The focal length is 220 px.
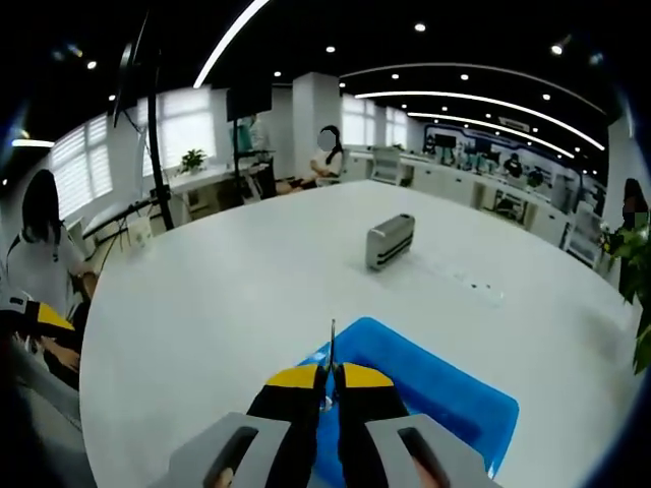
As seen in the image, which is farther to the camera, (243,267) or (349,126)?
(349,126)

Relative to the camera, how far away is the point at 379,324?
17.6 cm

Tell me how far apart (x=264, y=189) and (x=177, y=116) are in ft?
8.985

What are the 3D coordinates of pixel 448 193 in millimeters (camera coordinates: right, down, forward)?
(1385, -772, 2125)

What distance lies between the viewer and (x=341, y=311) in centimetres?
26.3

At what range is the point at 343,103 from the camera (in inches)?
176.13

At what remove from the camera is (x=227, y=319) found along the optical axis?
0.245 metres

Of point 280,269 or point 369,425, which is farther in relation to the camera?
point 280,269

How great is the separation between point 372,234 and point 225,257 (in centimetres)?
27.0

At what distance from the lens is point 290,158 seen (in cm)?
449.3

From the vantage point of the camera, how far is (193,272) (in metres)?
0.331

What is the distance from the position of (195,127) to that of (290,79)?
217.3 centimetres

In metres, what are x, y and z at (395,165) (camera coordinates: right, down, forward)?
(0.879, -1.247, 2.526)

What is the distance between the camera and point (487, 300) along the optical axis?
0.869ft

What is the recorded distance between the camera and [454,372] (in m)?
0.129

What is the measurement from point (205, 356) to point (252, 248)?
0.248 meters

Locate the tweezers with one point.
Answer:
(332, 350)

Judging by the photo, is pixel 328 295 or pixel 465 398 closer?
pixel 465 398
